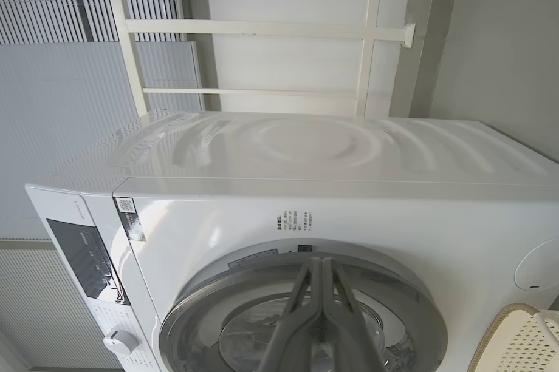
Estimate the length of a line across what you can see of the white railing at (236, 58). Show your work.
True span ≈ 74.5 cm
Edges: (124, 58), (371, 58)
Apparent span = 371 - 124 = 247 px
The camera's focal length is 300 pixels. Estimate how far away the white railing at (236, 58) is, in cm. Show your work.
Distance = focal length * true span / apparent span = 300 * 74.5 / 247 = 90.5 cm
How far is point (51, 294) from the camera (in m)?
1.412
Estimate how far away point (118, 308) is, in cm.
44.4
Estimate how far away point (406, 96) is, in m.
0.949
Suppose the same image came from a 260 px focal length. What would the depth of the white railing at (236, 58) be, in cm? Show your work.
Distance = focal length * true span / apparent span = 260 * 74.5 / 247 = 78.4 cm
